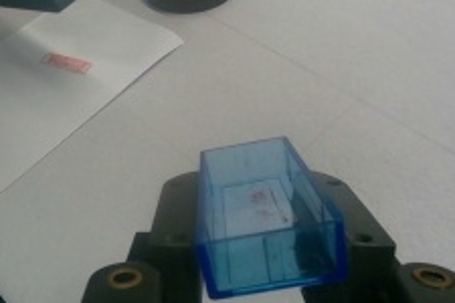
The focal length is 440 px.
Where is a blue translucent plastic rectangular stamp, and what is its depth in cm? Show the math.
Pixel: (269, 239)
Edges: (196, 225), (333, 206)
Size in pixels = √((333 - 196)² + (225 - 206)²) = 138 px
Real size ≈ 2.5 cm
Distance from the camera = focal length × real size / size in pixels = 440 × 2.5 / 138 = 8.0 cm
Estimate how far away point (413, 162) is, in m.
0.217
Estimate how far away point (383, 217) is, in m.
0.202
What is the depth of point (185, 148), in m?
0.234
